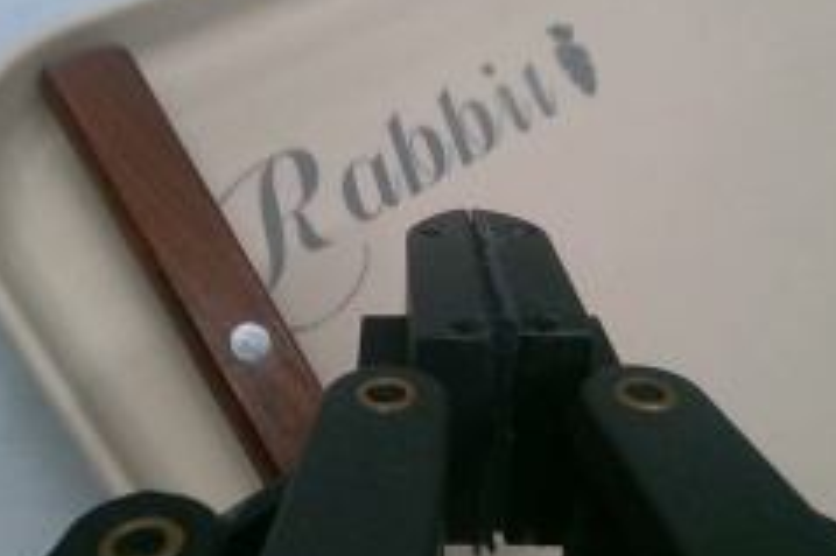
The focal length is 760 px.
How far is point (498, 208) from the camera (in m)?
0.146
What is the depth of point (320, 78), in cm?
15.1
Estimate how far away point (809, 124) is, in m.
0.174
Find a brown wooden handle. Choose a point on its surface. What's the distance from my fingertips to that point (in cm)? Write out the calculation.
Where the fingertips would meet: at (460, 309), depth: about 11.2 cm
Brown wooden handle: at (117, 124), depth: about 12.4 cm
Forward = object depth - fingertip depth = 12.4 - 11.2 = 1.2 cm
Right of the fingertips: about -5.5 cm
Down from the fingertips: about -3.0 cm
Total distance = sqrt(forward^2 + right^2 + down^2) = sqrt(1.2^2 + (-5.5)^2 + (-3.0)^2) = 6.4 cm
